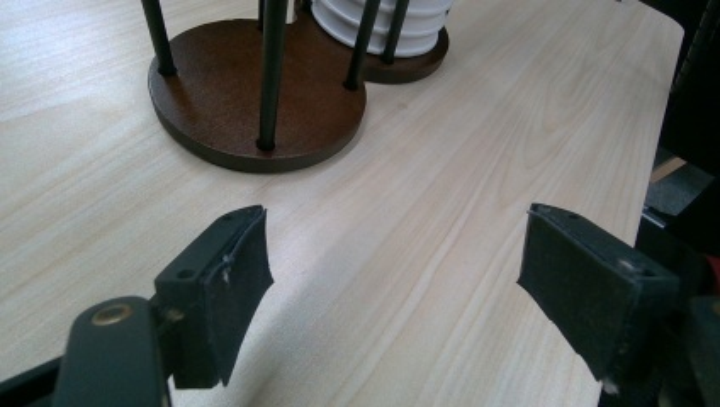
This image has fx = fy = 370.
distance from camera to the spot at pixel <284, 138>: 16.9 centimeters
the spot at pixel <435, 268> distance from the spot at pixel <284, 138>: 9.0 centimeters
closer to viewer the spot at pixel <508, 375> vs the spot at pixel <245, 56>: The spot at pixel <508, 375>
greater camera distance (the spot at pixel <534, 89>, the spot at pixel <435, 268>): The spot at pixel <534, 89>
sensor-to-spot at pixel <296, 379> distance: 12.5 centimeters
depth at the spot at pixel <469, 27>: 29.5 centimeters
point-to-point distance the spot at pixel <296, 379>–the spot at pixel <245, 56>: 15.9 centimeters
direct distance the spot at pixel <534, 89>–the spot at pixel <469, 27>: 7.5 centimeters
